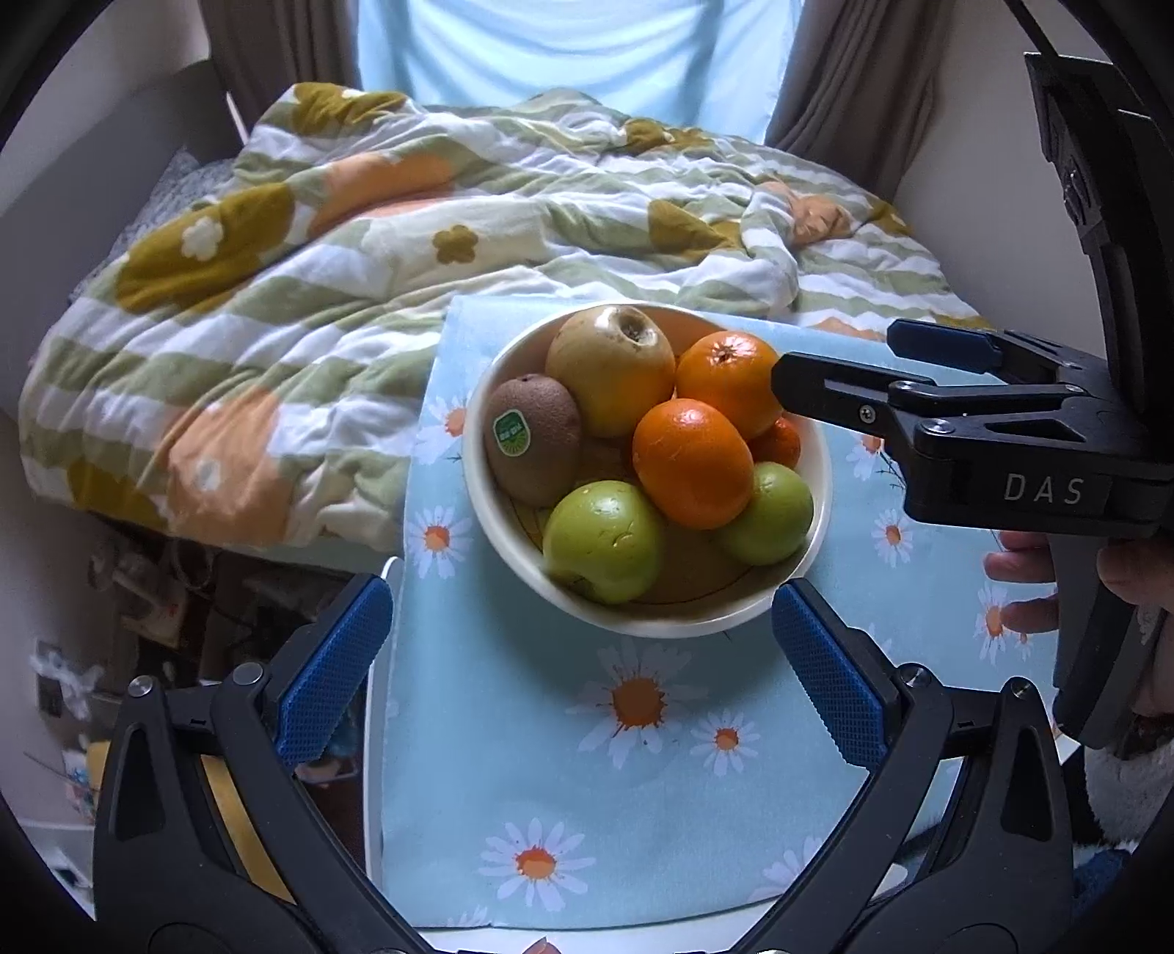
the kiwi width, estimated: 4.7 cm
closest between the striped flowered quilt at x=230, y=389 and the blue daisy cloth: the blue daisy cloth
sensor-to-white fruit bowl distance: 21.4 cm
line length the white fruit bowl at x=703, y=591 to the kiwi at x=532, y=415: 12.0 cm
